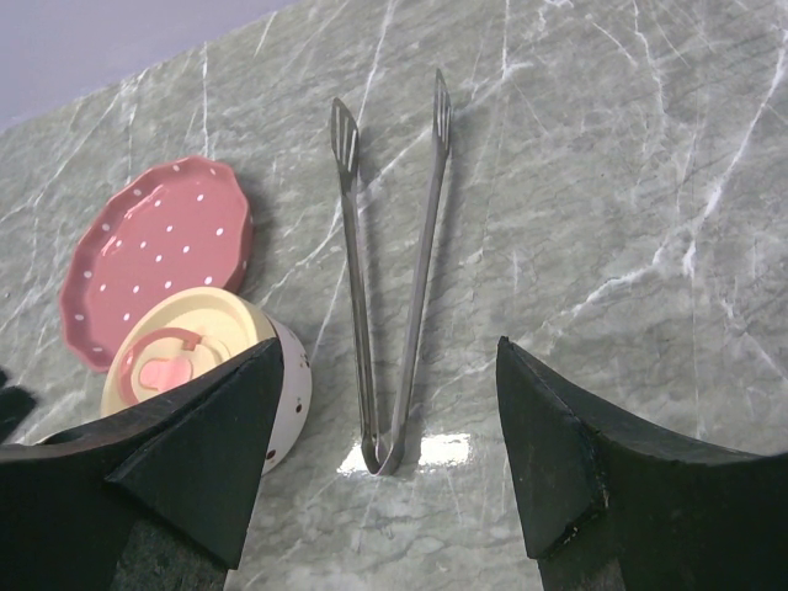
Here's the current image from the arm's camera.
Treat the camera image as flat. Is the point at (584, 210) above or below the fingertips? The point at (584, 210) appears above the fingertips in the camera image.
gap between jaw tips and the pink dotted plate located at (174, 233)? That's about 338 mm.
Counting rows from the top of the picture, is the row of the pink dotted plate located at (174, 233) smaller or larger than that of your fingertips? The row number is smaller for the pink dotted plate located at (174, 233).
